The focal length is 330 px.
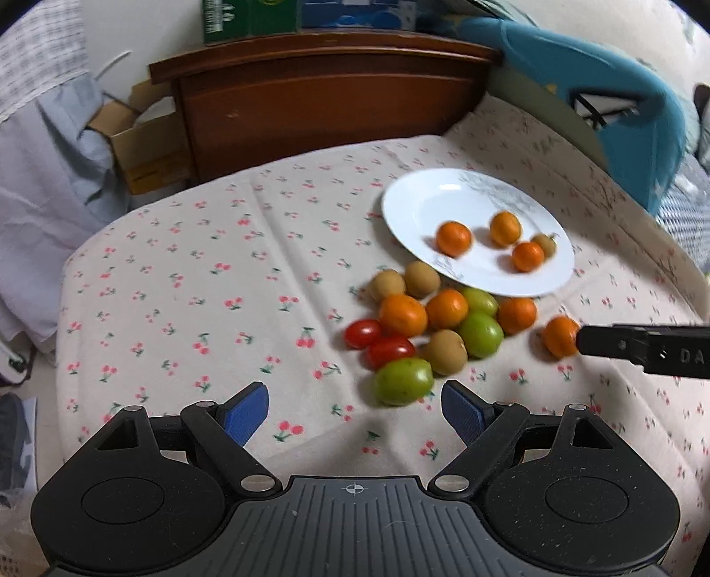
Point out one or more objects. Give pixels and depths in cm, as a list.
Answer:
- dark wooden headboard (320, 102): 38.0 cm
- green fruit (403, 382): 18.6 cm

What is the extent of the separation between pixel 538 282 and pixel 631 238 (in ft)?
0.601

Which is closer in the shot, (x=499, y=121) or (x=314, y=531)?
(x=314, y=531)

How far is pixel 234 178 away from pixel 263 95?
11.7cm

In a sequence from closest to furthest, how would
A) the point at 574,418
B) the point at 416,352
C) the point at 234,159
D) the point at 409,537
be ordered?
the point at 409,537 < the point at 574,418 < the point at 416,352 < the point at 234,159

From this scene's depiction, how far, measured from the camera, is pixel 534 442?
0.269 ft

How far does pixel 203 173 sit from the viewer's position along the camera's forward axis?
1.302ft

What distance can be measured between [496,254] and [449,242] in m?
0.058

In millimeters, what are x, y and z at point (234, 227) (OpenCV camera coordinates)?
(-118, -76, 300)

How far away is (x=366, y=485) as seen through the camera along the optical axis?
0.199 ft

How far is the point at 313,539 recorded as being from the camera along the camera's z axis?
46mm

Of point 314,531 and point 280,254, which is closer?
point 314,531

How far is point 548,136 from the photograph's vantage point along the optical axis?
1.132 feet

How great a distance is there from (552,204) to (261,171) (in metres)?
0.371

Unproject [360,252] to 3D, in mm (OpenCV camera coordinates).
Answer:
(3, -47, 287)

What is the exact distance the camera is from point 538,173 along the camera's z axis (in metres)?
0.374

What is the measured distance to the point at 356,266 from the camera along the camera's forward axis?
0.274m

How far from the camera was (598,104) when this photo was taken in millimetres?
260
